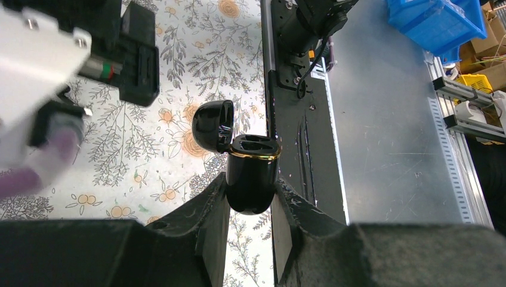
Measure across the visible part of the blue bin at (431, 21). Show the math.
Actual span ≈ 21.6 cm
Opposite edges: (396, 28), (484, 28)
Span in pixels = 484 − 396 = 88 px
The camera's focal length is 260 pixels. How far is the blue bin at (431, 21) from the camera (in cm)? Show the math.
Depth = focal length × actual span ÷ span in pixels = 260 × 21.6 ÷ 88 = 63.8 cm
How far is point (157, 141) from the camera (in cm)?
32.8
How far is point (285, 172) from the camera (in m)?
0.397
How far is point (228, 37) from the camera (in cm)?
43.1
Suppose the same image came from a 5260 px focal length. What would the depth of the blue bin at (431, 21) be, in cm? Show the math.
Depth = focal length × actual span ÷ span in pixels = 5260 × 21.6 ÷ 88 = 1291.1 cm
